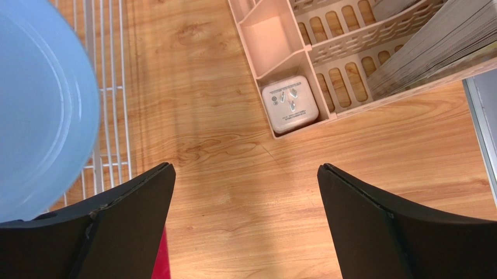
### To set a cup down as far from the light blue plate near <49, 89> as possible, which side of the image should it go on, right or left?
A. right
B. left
A

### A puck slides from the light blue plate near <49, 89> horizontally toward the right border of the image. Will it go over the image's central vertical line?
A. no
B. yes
B

